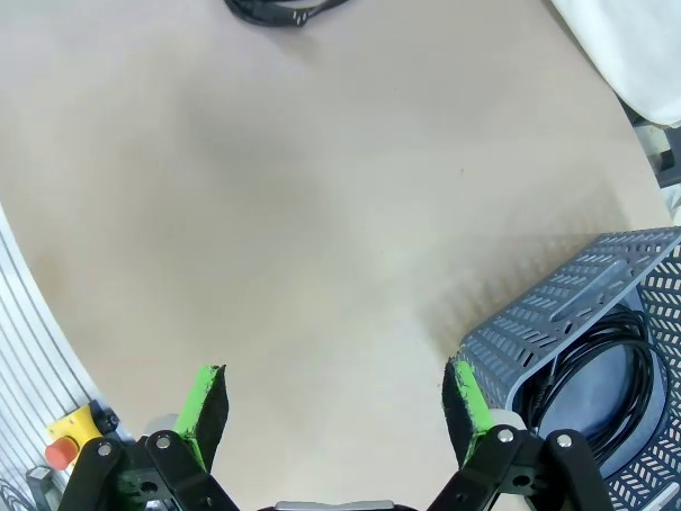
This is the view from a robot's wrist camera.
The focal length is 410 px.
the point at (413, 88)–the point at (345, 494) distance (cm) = 37.8
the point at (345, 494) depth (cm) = 34.6
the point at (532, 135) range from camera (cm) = 33.1
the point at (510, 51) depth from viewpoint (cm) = 32.5
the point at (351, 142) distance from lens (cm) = 32.5
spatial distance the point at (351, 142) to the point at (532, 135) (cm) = 16.6
